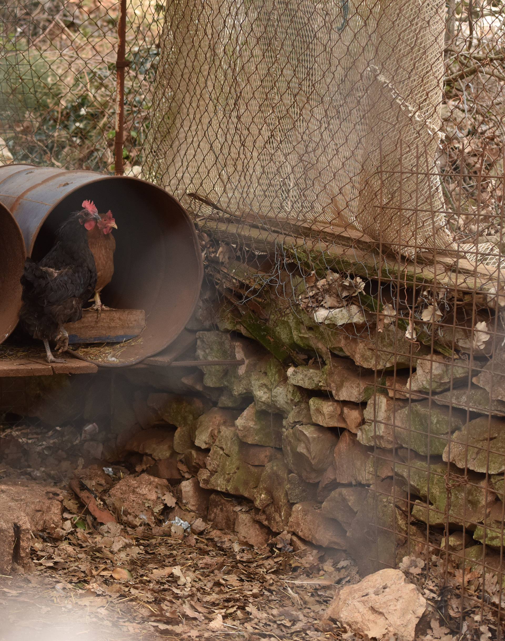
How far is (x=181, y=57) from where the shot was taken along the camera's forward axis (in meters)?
4.49

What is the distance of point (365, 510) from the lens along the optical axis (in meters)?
3.53

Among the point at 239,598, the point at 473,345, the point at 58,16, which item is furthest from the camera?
the point at 58,16

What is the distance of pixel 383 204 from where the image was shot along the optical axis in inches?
131

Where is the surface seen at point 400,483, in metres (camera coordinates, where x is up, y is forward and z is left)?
(-0.85, 3.39, -0.76)

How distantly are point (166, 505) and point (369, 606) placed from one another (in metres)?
1.89

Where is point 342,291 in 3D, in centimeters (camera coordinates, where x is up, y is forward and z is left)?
(15, 350, -48)

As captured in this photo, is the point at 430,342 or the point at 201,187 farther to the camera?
the point at 201,187

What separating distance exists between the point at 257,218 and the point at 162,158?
49.7 inches

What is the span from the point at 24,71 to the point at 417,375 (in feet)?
23.1

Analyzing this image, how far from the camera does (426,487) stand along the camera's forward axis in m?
3.22

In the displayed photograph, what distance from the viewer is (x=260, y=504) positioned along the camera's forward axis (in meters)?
4.11

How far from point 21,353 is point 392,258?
2.37 metres

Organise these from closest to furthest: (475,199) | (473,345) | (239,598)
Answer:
(473,345), (239,598), (475,199)

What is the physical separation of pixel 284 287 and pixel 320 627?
183 centimetres

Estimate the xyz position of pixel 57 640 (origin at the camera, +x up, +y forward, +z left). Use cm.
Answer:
(-140, 287, 85)

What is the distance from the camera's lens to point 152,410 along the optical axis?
199 inches

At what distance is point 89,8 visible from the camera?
9711 millimetres

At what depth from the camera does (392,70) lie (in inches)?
125

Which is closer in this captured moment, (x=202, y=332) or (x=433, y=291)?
(x=433, y=291)

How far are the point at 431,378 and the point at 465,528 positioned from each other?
71cm

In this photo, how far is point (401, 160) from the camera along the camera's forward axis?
296 centimetres

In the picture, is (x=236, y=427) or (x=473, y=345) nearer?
(x=473, y=345)
